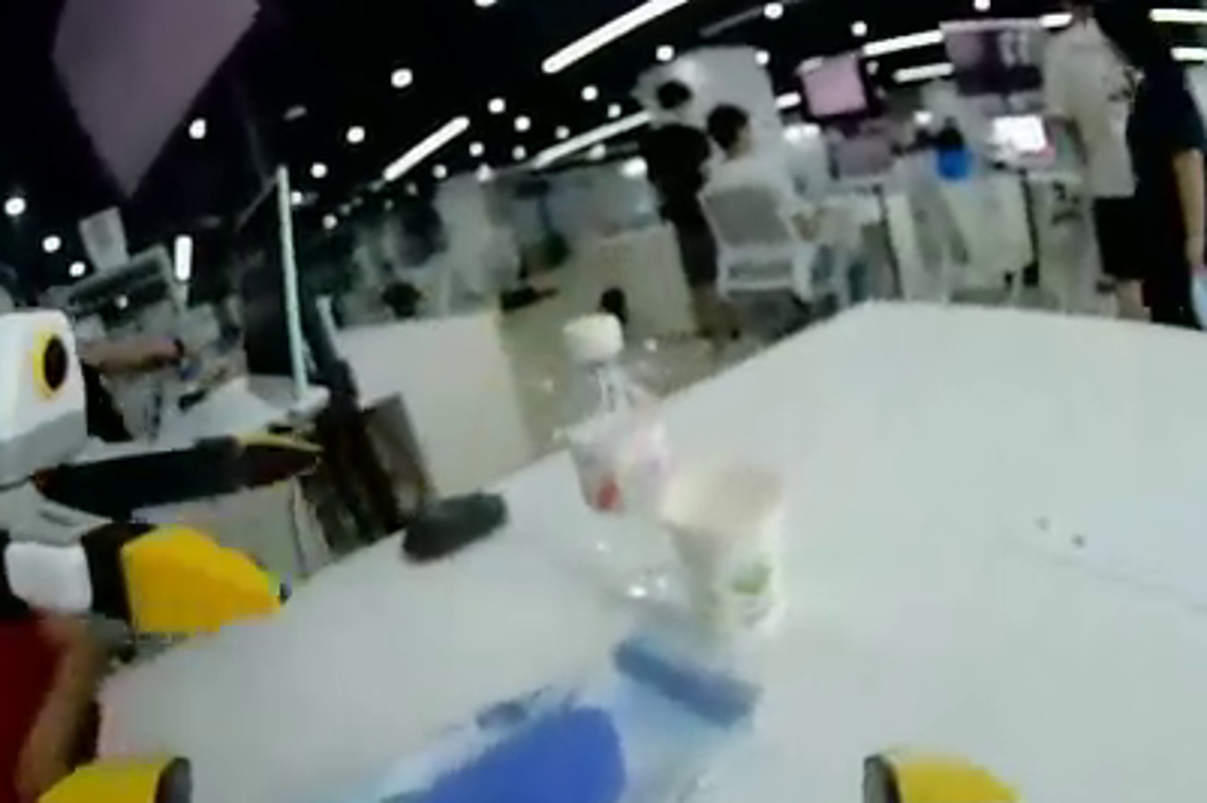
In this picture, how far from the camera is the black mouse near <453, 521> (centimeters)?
54.9
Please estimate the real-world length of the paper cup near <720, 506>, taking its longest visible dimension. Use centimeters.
9.4
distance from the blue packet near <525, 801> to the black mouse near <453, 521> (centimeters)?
31.4
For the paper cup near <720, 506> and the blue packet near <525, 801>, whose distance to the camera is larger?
paper cup
